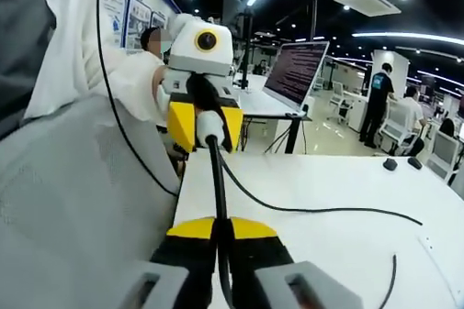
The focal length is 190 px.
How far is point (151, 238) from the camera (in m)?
0.270
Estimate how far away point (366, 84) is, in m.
4.555
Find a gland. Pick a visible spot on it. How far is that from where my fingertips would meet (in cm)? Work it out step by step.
Where the fingertips would meet: at (231, 221), depth ~ 12.5 cm
Gland: at (209, 128), depth ~ 15.0 cm
Ahead = object depth - fingertip depth = 15.0 - 12.5 = 2.5 cm
Right of the fingertips ~ -1.7 cm
Down from the fingertips ~ -6.5 cm
Distance = sqrt(ahead**2 + right**2 + down**2) = sqrt(2.5**2 + (-1.7)**2 + (-6.5)**2) = 7.2 cm
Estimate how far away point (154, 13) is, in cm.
292.5
